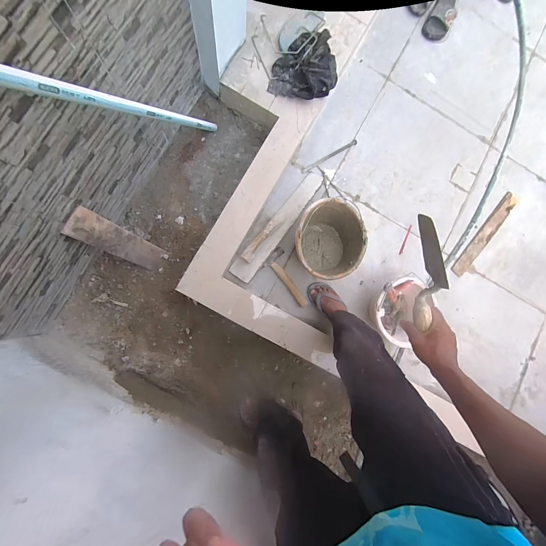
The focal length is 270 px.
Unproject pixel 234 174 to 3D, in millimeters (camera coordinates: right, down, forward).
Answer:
(-172, -433, 1197)

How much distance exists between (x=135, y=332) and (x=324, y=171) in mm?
1029

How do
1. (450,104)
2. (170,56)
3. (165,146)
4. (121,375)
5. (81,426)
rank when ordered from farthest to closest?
1. (450,104)
2. (165,146)
3. (121,375)
4. (170,56)
5. (81,426)

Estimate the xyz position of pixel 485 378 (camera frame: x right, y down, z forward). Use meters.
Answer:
(0.944, 0.466, 1.206)

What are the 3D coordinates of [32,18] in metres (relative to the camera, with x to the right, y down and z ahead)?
(-0.440, -0.465, 0.496)

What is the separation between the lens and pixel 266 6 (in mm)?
1090

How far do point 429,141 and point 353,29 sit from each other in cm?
57.8

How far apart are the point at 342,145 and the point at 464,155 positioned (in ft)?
1.975

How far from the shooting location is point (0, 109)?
52.2 centimetres

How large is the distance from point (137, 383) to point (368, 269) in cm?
102.1

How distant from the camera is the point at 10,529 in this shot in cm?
40.9

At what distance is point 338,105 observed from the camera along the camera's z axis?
121.9 cm

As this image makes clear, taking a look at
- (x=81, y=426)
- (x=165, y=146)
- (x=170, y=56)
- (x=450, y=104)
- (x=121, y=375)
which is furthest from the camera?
(x=450, y=104)

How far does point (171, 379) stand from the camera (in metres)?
1.068

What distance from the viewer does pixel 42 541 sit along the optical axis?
41.8 centimetres

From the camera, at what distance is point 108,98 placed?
25.35 inches

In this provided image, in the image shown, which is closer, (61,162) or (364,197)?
(61,162)

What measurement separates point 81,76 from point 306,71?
798 millimetres

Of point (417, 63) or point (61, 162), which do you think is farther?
point (417, 63)

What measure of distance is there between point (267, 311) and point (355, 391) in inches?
18.67

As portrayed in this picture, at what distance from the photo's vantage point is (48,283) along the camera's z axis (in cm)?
88.1

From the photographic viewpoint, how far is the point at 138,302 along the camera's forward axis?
1.106 m
